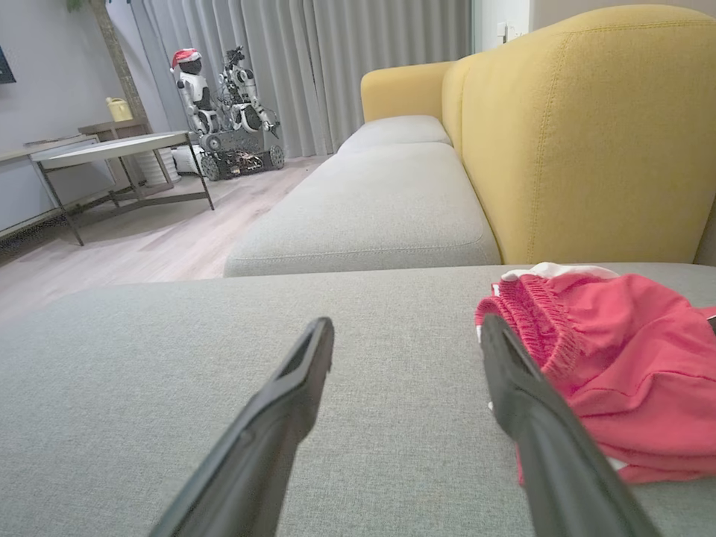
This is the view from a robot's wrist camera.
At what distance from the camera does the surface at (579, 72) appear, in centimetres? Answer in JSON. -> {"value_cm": 48.2}
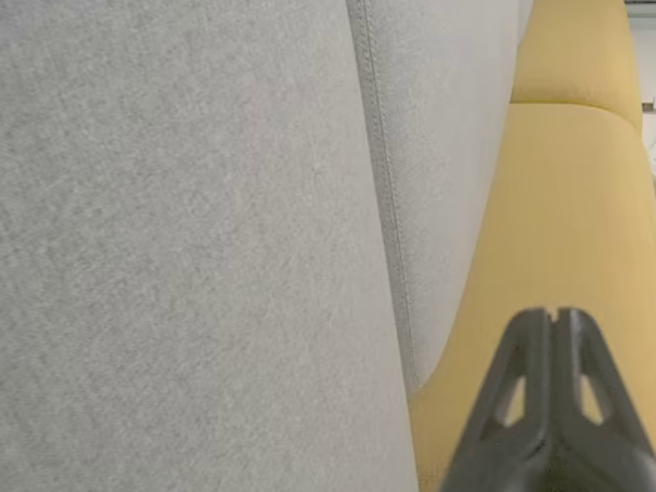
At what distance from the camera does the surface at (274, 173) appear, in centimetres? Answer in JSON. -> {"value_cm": 30.7}
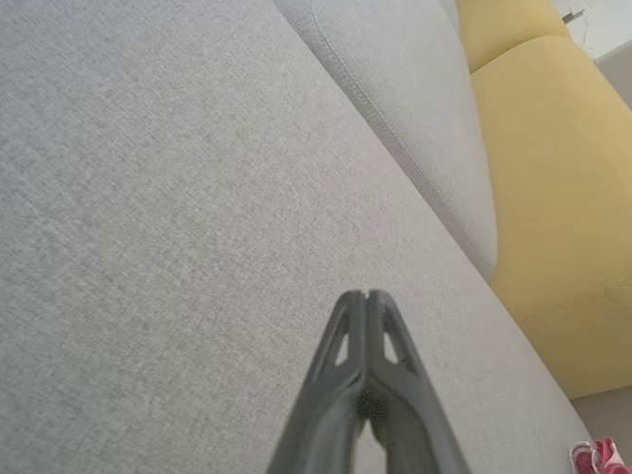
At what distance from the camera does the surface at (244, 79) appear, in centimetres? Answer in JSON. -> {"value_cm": 29.7}
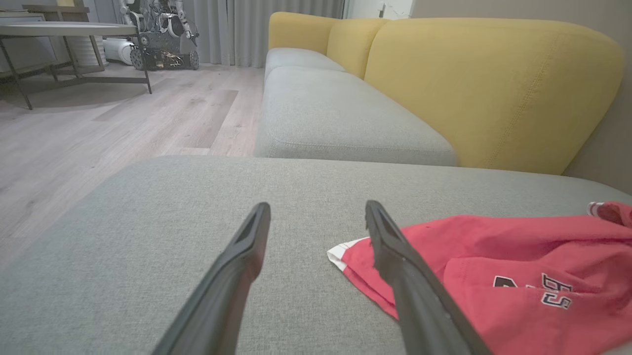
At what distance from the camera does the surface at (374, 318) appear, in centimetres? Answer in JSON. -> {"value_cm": 19.8}
